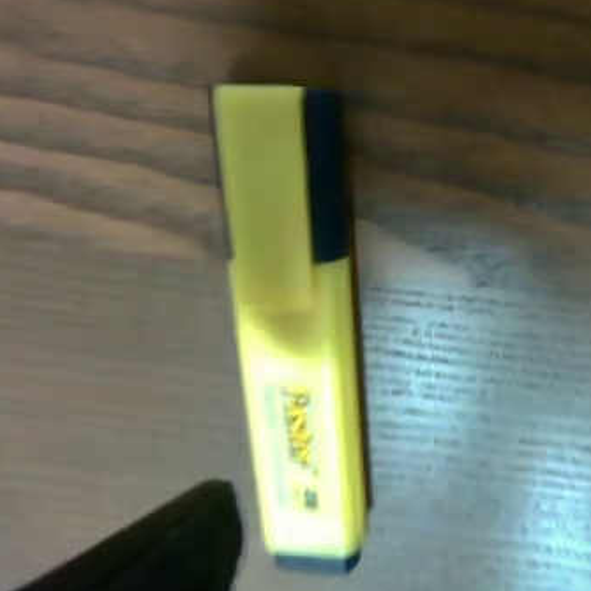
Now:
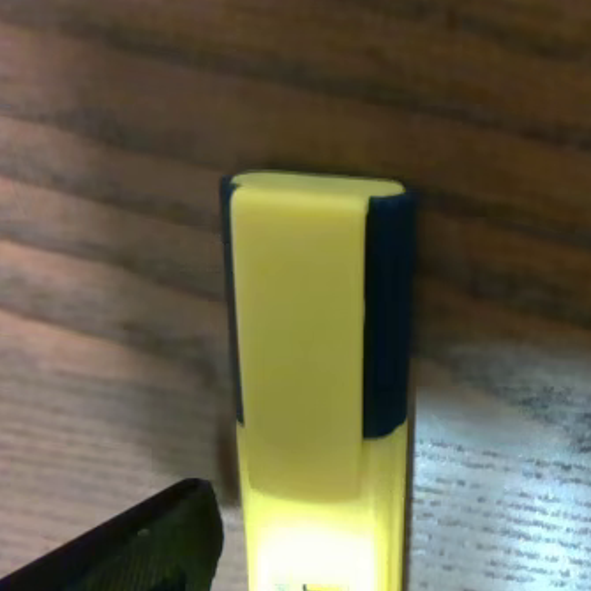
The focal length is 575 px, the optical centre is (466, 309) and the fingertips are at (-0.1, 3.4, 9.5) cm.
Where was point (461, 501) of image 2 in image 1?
[400, 334]
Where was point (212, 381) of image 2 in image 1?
[214, 249]
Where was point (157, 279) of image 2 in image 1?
[170, 172]
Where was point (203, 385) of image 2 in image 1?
[209, 252]
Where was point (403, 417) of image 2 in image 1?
[344, 254]
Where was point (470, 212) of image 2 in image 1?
[380, 107]
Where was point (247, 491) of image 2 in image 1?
[238, 308]
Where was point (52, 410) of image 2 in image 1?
[100, 281]
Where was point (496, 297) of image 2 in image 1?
[404, 167]
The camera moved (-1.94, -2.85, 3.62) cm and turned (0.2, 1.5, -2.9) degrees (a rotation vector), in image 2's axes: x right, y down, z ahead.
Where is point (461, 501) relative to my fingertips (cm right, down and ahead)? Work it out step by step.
In image 1: (400, 334)
Lens distortion: small
With the camera's turn undone = (400, 334) rotated by (-0.2, -1.5, 2.9) degrees = (383, 332)
Disparity in y = 332 - 501 = -169 px
Pixels from centre = 332 - 309 = 23 px
Depth = (focal length * move down - pixels from centre * move ahead) / disparity = (575 * (-2.85) - 23 * 3.62) / (-169) = (-1638.75 - 83.26) / (-169) = -1722.01 / (-169) = 10.2 cm
Right of the camera = (x - centre x) * depth / focal length = (461 - 466) * 10.2 / 575 = -0.1 cm
Down from the camera = (y - centre y) * depth / focal length = (501 - 309) * 10.2 / 575 = 3.4 cm
From the fingertips = (right, down, depth) - fingertips = (-0.1, 3.4, 10.2) - (-0.1, 3.4, 9.5) = (0.0, 0.0, 0.7) cm
Between the fingers? maybe
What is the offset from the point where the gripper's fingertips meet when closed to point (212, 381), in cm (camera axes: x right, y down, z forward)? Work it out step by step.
In image 1: (214, 249)
Lens distortion: small
With the camera's turn undone = (214, 249) rotated by (-0.2, -1.5, 2.9) degrees = (199, 237)
Disparity in y = 237 - 381 = -144 px
Pixels from centre = 237 - 309 = -72 px
Depth = (focal length * move down - pixels from centre * move ahead) / disparity = (575 * (-2.85) - (-72) * 3.62) / (-144) = (-1638.75 - (-260.64)) / (-144) = -1378.11 / (-144) = 9.6 cm
Right of the camera = (x - centre x) * depth / focal length = (212 - 466) * 9.6 / 575 = -4.2 cm
Down from the camera = (y - centre y) * depth / focal length = (381 - 309) * 9.6 / 575 = 1.2 cm
From the fingertips = (right, down, depth) - fingertips = (-4.2, 1.2, 9.6) - (-0.1, 3.4, 9.5) = (-4.1, -2.2, 0.1) cm
Between the fingers? no
